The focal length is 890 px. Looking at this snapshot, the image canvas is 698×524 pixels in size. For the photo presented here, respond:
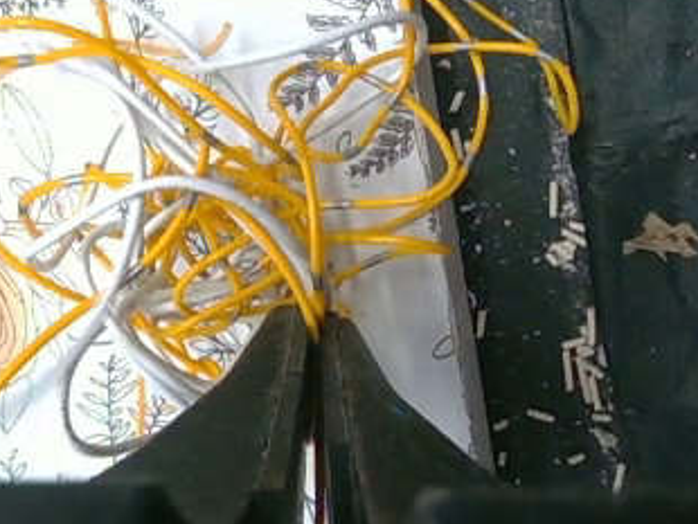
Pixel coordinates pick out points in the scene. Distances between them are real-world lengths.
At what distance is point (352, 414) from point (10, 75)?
12.6cm

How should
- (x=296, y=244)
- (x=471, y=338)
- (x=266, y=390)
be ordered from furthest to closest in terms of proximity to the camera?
(x=471, y=338) → (x=296, y=244) → (x=266, y=390)

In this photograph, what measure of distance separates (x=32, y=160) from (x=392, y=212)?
79 mm

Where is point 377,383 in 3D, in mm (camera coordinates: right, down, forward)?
(3, 15, 108)

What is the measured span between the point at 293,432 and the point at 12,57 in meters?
0.125

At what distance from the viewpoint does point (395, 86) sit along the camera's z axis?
0.529 ft

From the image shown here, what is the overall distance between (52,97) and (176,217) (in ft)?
0.140

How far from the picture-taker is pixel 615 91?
157mm

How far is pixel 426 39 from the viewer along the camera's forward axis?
16.1cm

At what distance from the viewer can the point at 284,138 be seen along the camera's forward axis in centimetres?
16.9

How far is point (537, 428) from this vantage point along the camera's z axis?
17.7cm

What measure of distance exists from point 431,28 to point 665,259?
6.0cm

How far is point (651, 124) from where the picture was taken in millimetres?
156

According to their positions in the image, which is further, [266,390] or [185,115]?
[185,115]

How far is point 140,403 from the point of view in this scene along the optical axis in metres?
0.191

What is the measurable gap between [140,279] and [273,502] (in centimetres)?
10.5

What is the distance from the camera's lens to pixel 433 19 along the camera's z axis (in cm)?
15.9

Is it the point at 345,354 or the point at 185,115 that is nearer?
the point at 345,354

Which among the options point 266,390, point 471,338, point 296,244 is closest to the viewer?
point 266,390

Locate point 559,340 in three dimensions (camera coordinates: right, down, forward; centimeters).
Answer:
(4.0, 1.5, 17.2)

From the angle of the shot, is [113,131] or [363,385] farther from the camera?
[113,131]

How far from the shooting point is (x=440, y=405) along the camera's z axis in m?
0.172

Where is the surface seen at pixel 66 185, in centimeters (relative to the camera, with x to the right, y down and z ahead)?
(-6.0, -1.6, 18.4)
